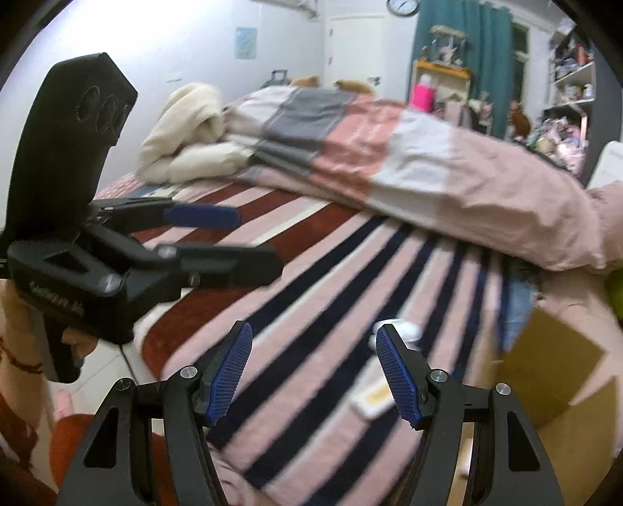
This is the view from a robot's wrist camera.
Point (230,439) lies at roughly 20.4cm from the camera.
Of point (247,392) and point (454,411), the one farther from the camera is point (247,392).
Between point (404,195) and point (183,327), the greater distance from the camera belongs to point (404,195).
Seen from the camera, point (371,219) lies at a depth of 54.5cm.
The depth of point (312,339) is 30.8cm.
